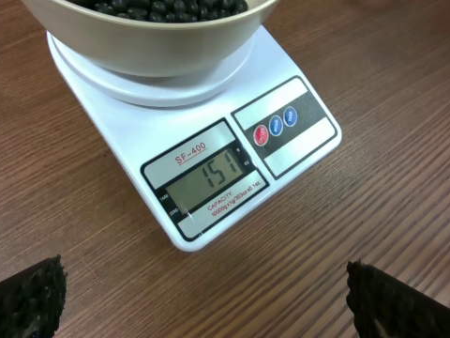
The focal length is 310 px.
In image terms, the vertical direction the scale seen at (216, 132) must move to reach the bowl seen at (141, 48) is up.
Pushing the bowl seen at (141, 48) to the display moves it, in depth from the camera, farther
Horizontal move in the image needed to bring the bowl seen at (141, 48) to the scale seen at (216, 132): right.
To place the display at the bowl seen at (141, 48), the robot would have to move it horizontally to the left in the image.
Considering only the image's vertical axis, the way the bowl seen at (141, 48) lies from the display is up.
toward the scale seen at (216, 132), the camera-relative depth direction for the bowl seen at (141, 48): farther
